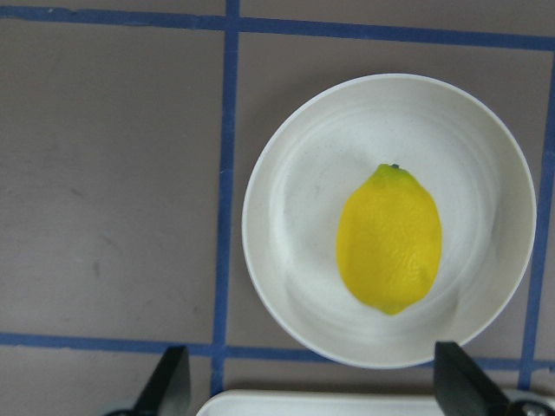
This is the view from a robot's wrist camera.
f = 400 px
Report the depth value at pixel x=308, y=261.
Roughly 295 mm
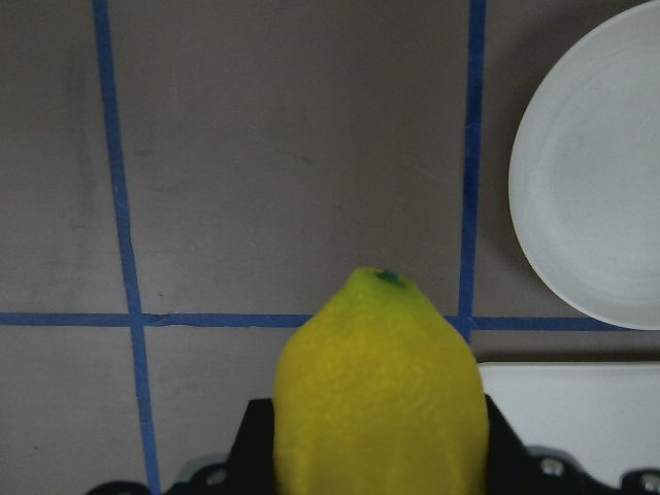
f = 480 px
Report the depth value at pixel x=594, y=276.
Roughly 319 mm
